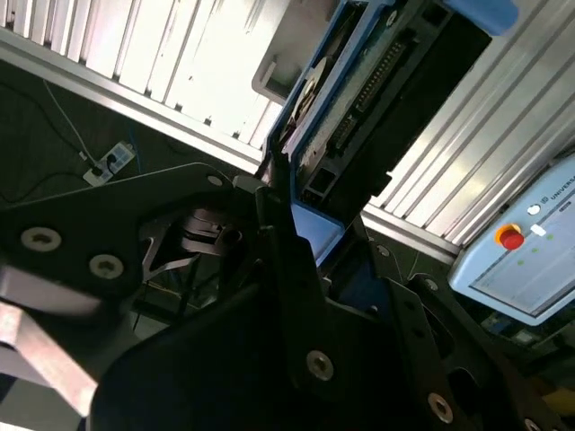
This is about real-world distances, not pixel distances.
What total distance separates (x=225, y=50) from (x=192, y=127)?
0.10m

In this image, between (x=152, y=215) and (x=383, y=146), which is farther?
(x=383, y=146)

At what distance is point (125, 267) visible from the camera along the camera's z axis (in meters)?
0.07

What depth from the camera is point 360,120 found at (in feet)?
0.35

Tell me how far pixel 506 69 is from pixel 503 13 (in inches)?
16.68

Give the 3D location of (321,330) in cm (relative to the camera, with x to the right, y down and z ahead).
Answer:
(0.7, 2.3, 7.1)

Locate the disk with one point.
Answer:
[359,98]

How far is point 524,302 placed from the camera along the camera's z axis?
59.9 centimetres

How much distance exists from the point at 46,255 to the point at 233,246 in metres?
0.06

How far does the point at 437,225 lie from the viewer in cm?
54.8

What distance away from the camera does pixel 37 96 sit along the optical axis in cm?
123.7

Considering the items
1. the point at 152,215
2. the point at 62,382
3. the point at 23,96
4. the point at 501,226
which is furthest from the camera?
the point at 23,96

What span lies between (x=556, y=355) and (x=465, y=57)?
250.3 centimetres

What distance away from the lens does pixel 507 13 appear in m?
0.09

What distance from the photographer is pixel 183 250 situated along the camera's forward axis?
0.10 m

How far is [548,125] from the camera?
465mm

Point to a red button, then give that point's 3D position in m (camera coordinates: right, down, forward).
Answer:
(511, 239), at (0.321, 0.036, 0.502)

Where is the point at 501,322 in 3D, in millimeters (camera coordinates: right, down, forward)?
(1129, 570, 1844)
